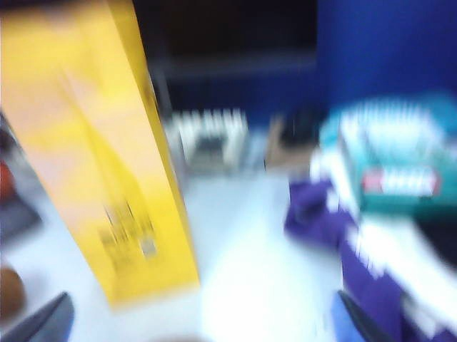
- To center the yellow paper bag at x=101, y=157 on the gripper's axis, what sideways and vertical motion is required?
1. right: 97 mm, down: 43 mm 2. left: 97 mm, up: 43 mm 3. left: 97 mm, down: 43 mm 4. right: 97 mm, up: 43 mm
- 3
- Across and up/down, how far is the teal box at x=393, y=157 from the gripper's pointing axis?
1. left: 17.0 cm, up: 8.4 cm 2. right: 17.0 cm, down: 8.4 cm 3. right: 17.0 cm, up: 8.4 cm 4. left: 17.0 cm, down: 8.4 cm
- 2
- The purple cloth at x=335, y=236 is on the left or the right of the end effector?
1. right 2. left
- 1
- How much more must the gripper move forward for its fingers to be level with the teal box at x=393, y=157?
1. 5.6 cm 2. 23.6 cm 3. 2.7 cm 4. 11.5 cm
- 2
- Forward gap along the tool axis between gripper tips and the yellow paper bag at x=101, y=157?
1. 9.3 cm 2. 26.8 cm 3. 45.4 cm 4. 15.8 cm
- 4
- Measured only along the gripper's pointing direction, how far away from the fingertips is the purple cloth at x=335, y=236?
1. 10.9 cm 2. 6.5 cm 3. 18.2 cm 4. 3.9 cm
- 3
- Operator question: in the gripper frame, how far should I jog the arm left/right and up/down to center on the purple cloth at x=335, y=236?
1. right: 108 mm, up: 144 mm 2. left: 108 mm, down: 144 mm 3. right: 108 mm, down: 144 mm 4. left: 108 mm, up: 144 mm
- 3
